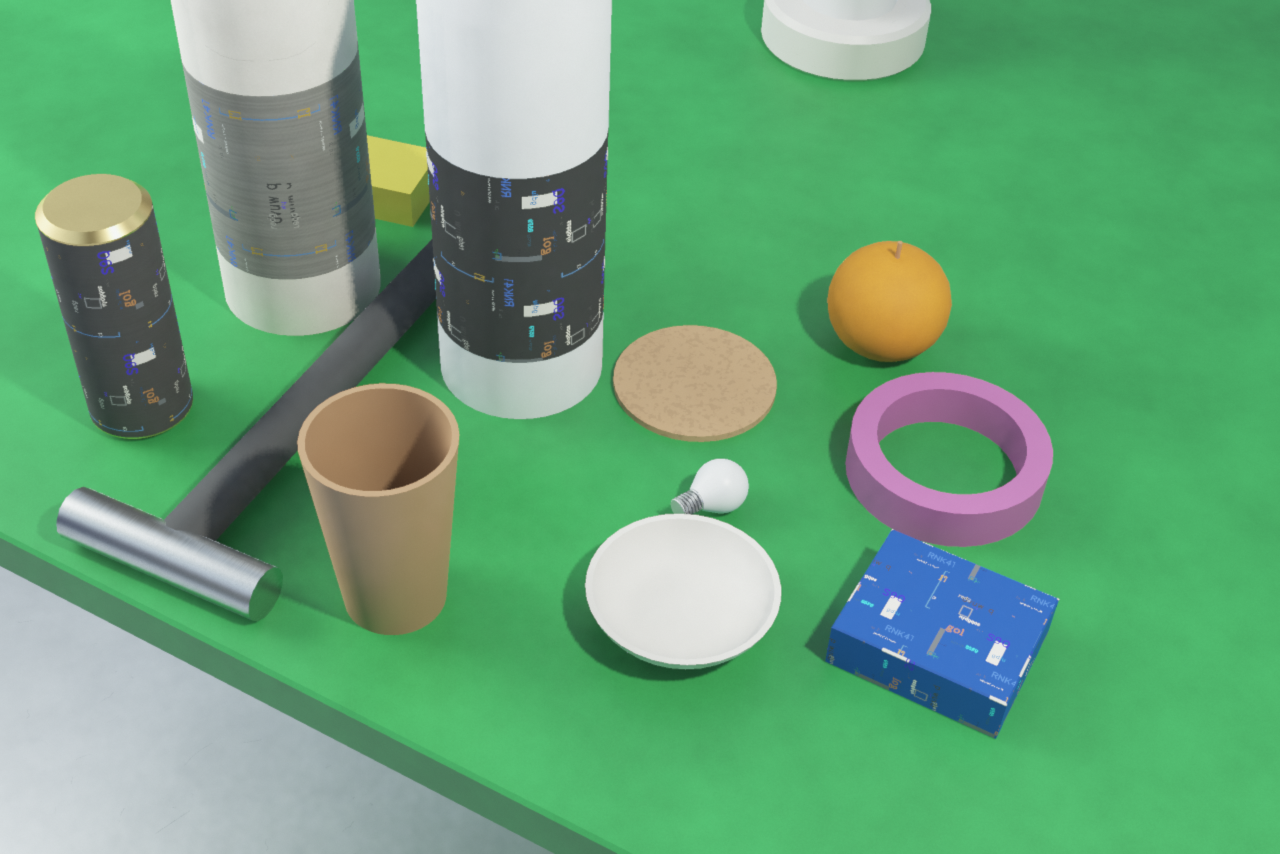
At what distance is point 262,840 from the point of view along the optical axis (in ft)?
4.995

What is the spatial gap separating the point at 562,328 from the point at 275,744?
0.907 meters

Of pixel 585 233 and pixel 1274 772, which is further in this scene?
pixel 585 233

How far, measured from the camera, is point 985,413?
33.81 inches

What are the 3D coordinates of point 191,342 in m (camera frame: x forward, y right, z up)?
(0.898, -0.246, 0.046)

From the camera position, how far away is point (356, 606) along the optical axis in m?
0.749

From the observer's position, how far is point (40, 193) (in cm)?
98.9

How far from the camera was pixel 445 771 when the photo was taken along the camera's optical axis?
0.715 m

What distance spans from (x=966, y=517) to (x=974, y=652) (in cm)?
8.7

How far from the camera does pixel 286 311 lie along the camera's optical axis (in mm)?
893

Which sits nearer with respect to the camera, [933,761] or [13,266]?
[933,761]

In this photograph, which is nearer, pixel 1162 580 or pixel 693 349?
pixel 1162 580

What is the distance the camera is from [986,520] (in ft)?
2.622

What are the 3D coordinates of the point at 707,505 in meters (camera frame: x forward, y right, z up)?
(0.805, 0.033, -0.039)

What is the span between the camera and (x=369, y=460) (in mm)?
748

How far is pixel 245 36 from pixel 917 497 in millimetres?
391

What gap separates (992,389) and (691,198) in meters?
0.247
